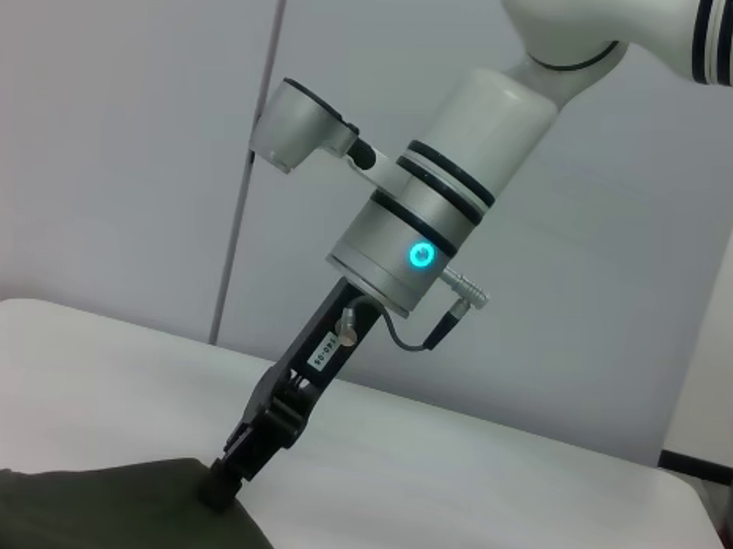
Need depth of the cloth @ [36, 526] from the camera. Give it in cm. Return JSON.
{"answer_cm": 47.1}
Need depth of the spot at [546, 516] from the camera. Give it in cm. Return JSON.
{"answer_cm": 64.7}
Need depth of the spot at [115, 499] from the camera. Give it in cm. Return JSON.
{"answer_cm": 52.9}
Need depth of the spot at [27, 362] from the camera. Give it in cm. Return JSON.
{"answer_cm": 69.2}
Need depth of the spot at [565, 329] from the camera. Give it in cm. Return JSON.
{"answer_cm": 79.3}
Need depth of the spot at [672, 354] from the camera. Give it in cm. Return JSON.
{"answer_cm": 79.2}
